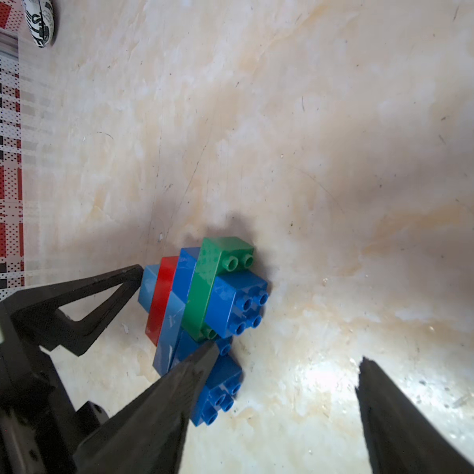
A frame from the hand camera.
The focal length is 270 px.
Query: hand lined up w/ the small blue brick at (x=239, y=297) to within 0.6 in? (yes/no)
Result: No.
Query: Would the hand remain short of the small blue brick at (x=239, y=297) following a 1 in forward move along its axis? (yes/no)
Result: Yes.
